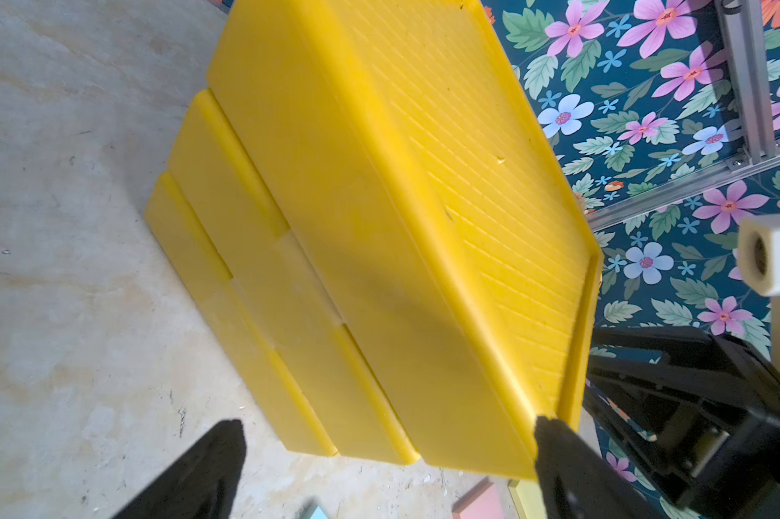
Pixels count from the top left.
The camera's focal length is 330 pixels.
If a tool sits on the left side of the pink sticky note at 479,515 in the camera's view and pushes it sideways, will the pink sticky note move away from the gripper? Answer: yes
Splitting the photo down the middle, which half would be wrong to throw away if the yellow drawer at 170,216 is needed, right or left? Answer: left
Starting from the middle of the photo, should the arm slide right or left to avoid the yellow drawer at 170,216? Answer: right
